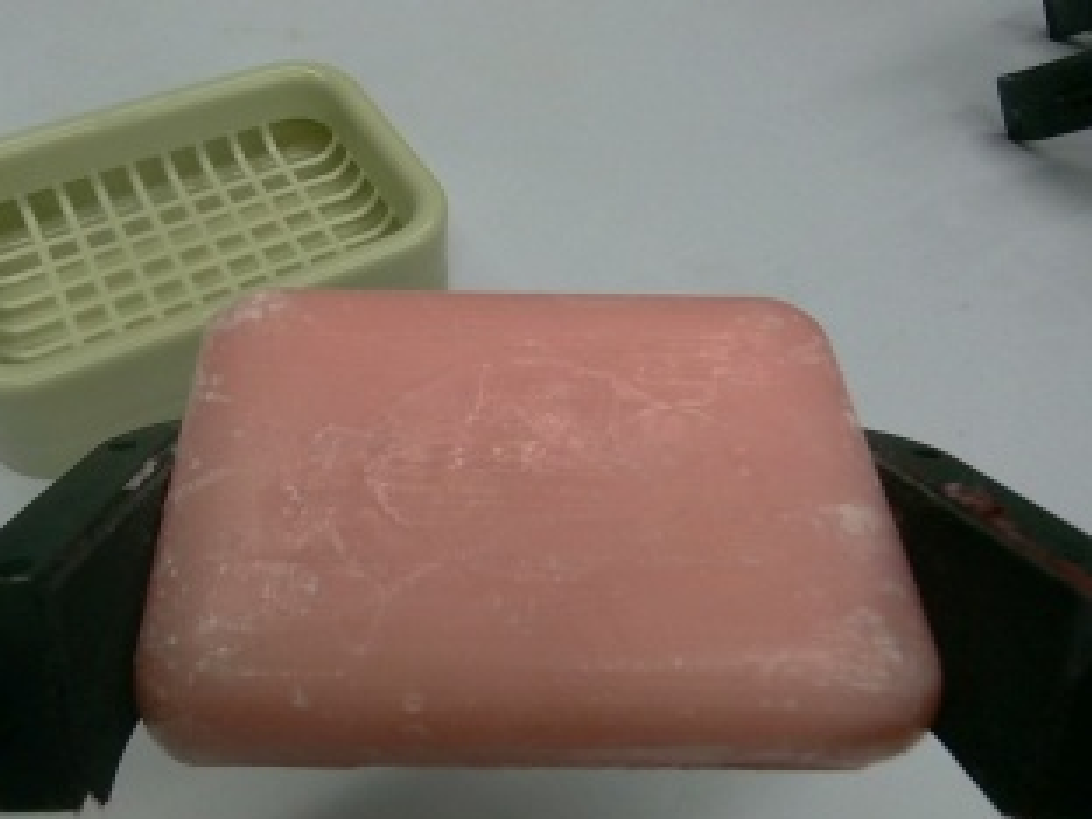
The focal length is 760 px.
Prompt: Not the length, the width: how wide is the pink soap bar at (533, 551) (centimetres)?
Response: About 4.8 cm

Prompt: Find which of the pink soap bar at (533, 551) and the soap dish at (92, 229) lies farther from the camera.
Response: The soap dish

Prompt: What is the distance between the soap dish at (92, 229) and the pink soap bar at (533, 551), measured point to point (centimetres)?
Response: About 17.6 cm

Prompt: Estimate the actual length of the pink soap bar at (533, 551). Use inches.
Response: About 2.8 in

